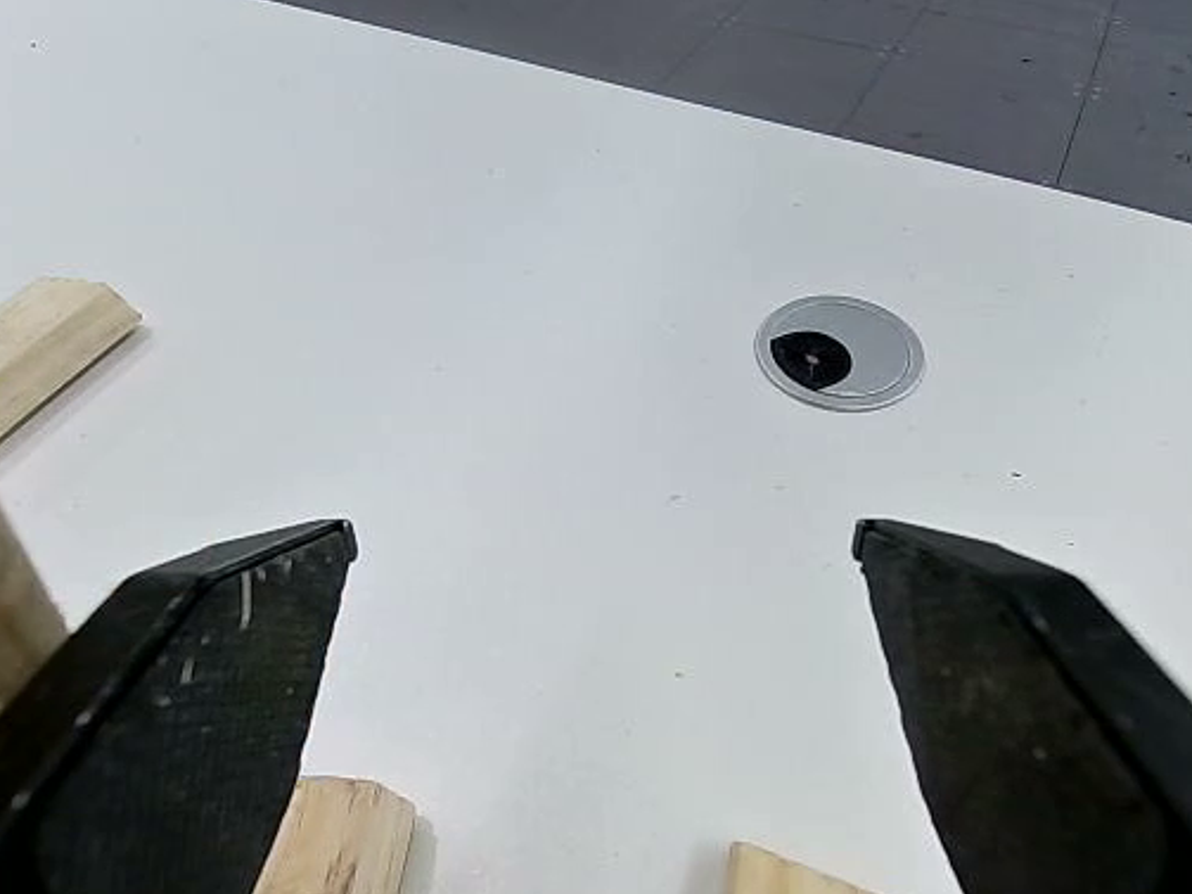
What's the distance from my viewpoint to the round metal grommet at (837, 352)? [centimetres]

25.8 cm.

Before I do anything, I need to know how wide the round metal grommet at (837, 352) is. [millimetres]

58 mm.

